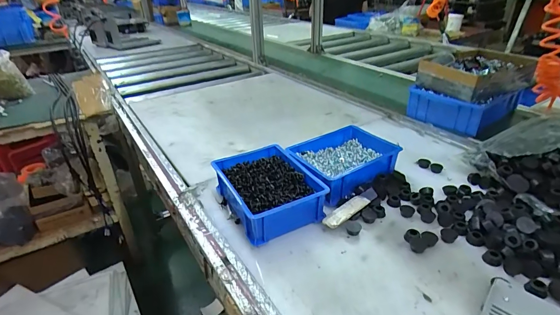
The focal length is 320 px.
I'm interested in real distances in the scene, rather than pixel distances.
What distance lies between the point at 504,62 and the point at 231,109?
2.492ft

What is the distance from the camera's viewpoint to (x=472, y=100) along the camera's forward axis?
2.525 feet

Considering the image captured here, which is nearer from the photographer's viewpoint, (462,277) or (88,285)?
(462,277)

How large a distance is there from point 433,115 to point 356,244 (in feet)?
1.68

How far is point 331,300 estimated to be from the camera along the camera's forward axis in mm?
421

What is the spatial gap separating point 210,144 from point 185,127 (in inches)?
4.63

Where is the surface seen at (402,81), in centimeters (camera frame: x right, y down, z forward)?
(44.5, -27.7, 117.3)

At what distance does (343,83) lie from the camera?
1306 millimetres

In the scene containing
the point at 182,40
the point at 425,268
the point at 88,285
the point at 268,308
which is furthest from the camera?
the point at 182,40

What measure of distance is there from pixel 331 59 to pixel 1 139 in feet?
4.28

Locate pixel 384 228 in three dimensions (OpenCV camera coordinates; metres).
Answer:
(0.175, 0.119, 0.539)

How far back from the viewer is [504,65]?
819mm

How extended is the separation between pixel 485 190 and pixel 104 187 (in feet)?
4.00

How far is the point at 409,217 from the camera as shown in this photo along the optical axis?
556 mm

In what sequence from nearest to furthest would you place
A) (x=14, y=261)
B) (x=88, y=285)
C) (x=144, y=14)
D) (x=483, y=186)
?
1. (x=483, y=186)
2. (x=88, y=285)
3. (x=14, y=261)
4. (x=144, y=14)

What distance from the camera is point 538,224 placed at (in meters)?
0.50

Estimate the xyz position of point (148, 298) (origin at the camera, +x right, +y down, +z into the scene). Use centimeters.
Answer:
(-54.1, 58.0, 132.3)

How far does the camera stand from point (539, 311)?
15.18 inches

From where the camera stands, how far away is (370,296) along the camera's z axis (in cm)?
42.7

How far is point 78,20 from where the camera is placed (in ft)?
7.56

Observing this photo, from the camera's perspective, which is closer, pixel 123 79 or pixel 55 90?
pixel 55 90

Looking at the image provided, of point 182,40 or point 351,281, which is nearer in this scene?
point 351,281

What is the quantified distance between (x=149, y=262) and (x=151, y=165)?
0.90 m
